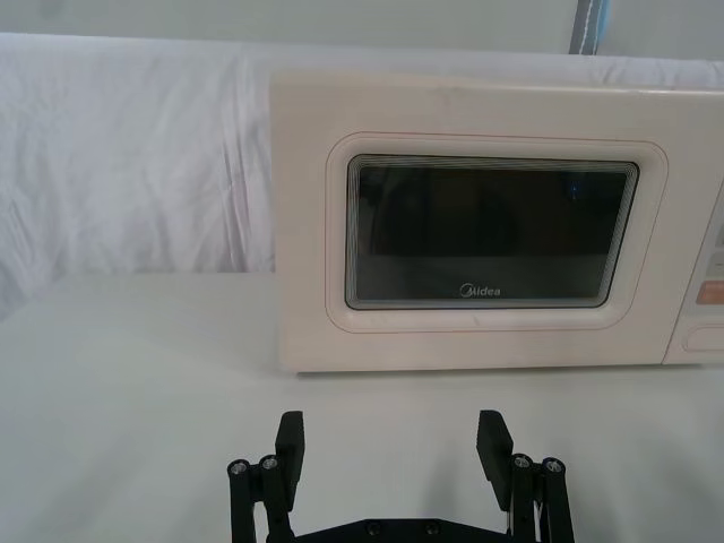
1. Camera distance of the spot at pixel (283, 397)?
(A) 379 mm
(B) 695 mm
A
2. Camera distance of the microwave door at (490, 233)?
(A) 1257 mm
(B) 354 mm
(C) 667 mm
B
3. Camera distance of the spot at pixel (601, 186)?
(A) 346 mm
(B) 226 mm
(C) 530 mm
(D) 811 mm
A
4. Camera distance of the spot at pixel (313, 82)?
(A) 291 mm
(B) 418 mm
A
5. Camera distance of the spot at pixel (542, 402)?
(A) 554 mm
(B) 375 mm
B
